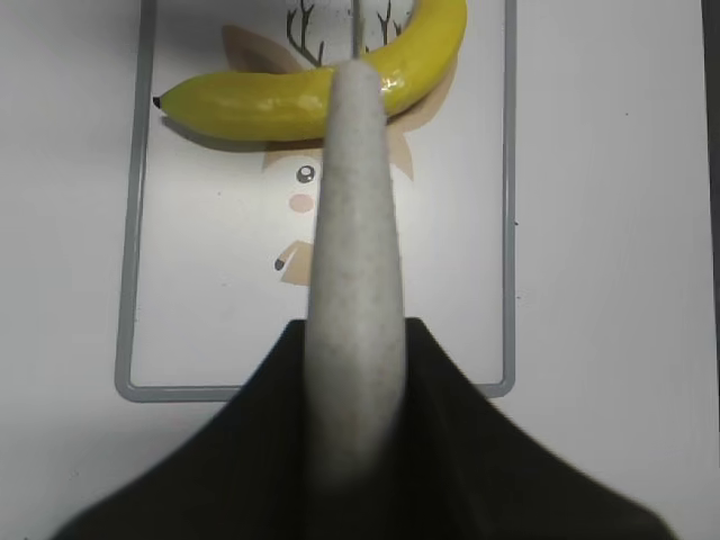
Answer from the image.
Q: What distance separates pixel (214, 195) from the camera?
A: 30.8 centimeters
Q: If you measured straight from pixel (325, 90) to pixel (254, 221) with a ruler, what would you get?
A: 8.1 centimeters
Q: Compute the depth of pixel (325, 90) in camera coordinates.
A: 29.0 centimeters
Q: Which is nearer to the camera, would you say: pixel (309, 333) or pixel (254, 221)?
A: Pixel (309, 333)
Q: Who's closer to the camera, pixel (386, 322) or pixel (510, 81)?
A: Pixel (386, 322)
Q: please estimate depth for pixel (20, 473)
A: 28.3 centimeters
